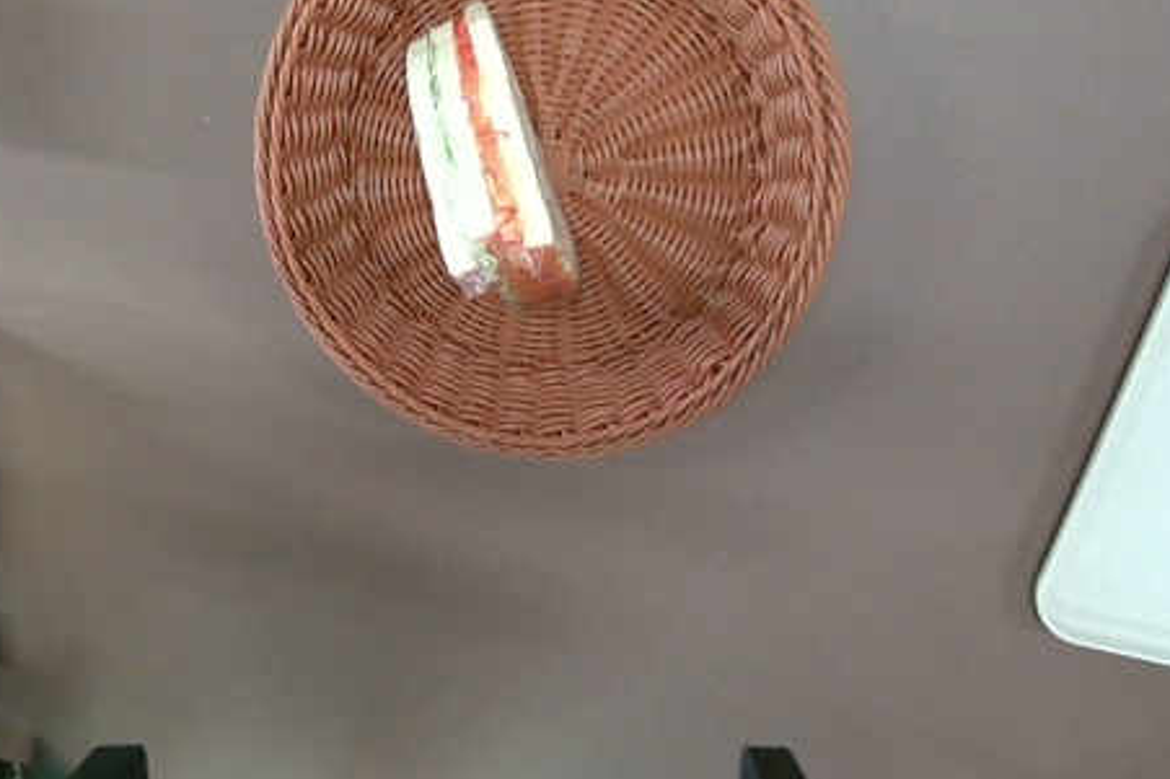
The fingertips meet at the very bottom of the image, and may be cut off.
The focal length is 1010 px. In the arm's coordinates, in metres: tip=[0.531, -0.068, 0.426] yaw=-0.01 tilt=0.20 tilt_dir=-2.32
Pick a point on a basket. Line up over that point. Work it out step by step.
Basket: at (715, 146)
Going straight down, the gripper lands at: (600, 306)
Gap right in the picture ≈ 0.059 m
Gap up in the picture ≈ 0.085 m
Picture right, in the arm's axes = (cos(yaw), sin(yaw)) = (cos(-0.01), sin(-0.01)) = (1.000, -0.010)
Picture up, in the arm's axes = (-sin(yaw), cos(yaw)) = (0.010, 1.000)
Move = gap right × picture right + gap up × picture up = 0.059 × (1.000, -0.010) + 0.085 × (0.010, 1.000) = (0.060, 0.084) m
Goal = tip + move = (0.531, -0.068) + (0.060, 0.084) = (0.591, 0.016) m
Distance to move = √(0.060² + 0.084²) = 0.103 m
Lined up to begin with (within 0.02 m)? 0.103 ≥ 0.02, so no
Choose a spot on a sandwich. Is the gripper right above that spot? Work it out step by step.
Sandwich: at (490, 166)
Going straight down, the gripper lands at: (600, 306)
Gap right in the picture ≈ -0.045 m
Gap up in the picture ≈ 0.080 m
Picture right, in the arm's axes = (cos(yaw), sin(yaw)) = (cos(-0.01), sin(-0.01)) = (1.000, -0.010)
Picture up, in the arm's axes = (-sin(yaw), cos(yaw)) = (0.010, 1.000)
Move = gap right × picture right + gap up × picture up = -0.045 × (1.000, -0.010) + 0.080 × (0.010, 1.000) = (-0.044, 0.080) m
Goal = tip + move = (0.531, -0.068) + (-0.044, 0.080) = (0.487, 0.012) m
Distance to move = √((-0.044)² + 0.080²) = 0.091 m
Lined up (within 0.02 m)? 0.091 ≥ 0.02, so no
